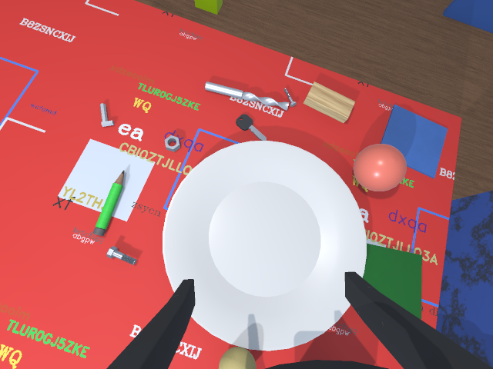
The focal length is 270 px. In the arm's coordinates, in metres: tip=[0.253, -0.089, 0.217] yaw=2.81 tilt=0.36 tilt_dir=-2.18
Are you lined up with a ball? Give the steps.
Ball: pixel (237, 359)
Where the gripper would land: (240, 269)
Error right in the image ≈ -0.009 m
Error up in the image ≈ -0.092 m
Image right, in the arm's axes = (cos(yaw), sin(yaw)) = (cos(2.81), sin(2.81)) = (-0.946, 0.326)
Image up, in the arm's axes = (-sin(yaw), cos(yaw)) = (-0.326, -0.946)
Move = error right × image right + error up × image up = -0.009 × (-0.946, 0.326) + (-0.092) × (-0.326, -0.946) = (0.039, 0.084) m
Goal = tip + move = (0.253, -0.089) + (0.039, 0.084) = (0.292, -0.005) m
Length of the move = √(0.039² + 0.084²) = 0.093 m
Lined up (within 0.02 m)? 0.093 ≥ 0.02, so no
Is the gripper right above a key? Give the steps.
Key: pixel (249, 125)
Where the gripper would land: (240, 269)
Error right in the image ≈ 0.022 m
Error up in the image ≈ 0.207 m
Image right, in the arm's axes = (cos(yaw), sin(yaw)) = (cos(2.81), sin(2.81)) = (-0.946, 0.326)
Image up, in the arm's axes = (-sin(yaw), cos(yaw)) = (-0.326, -0.946)
Move = error right × image right + error up × image up = 0.022 × (-0.946, 0.326) + 0.207 × (-0.326, -0.946) = (-0.088, -0.189) m
Goal = tip + move = (0.253, -0.089) + (-0.088, -0.189) = (0.165, -0.278) m
Length of the move = √((-0.088)² + (-0.189)²) = 0.208 m
Lined up (within 0.02 m)? 0.208 ≥ 0.02, so no
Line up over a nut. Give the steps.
Nut: pixel (169, 141)
Where the gripper would land: (240, 269)
Error right in the image ≈ -0.095 m
Error up in the image ≈ 0.182 m
Image right, in the arm's axes = (cos(yaw), sin(yaw)) = (cos(2.81), sin(2.81)) = (-0.946, 0.326)
Image up, in the arm's axes = (-sin(yaw), cos(yaw)) = (-0.326, -0.946)
Move = error right × image right + error up × image up = -0.095 × (-0.946, 0.326) + 0.182 × (-0.326, -0.946) = (0.031, -0.203) m
Goal = tip + move = (0.253, -0.089) + (0.031, -0.203) = (0.284, -0.292) m
Length of the move = √(0.031² + (-0.203)²) = 0.205 m
Already lined up (within 0.02 m)? 0.205 ≥ 0.02, so no
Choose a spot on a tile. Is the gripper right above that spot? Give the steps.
Tile: pixel (395, 276)
Where the gripper would land: (240, 269)
Error right in the image ≈ 0.213 m
Error up in the image ≈ -0.019 m
Image right, in the arm's axes = (cos(yaw), sin(yaw)) = (cos(2.81), sin(2.81)) = (-0.946, 0.326)
Image up, in the arm's axes = (-sin(yaw), cos(yaw)) = (-0.326, -0.946)
Move = error right × image right + error up × image up = 0.213 × (-0.946, 0.326) + (-0.019) × (-0.326, -0.946) = (-0.195, 0.087) m
Goal = tip + move = (0.253, -0.089) + (-0.195, 0.087) = (0.058, -0.002) m
Length of the move = √((-0.195)² + 0.087²) = 0.214 m
Lined up (within 0.02 m)? 0.214 ≥ 0.02, so no
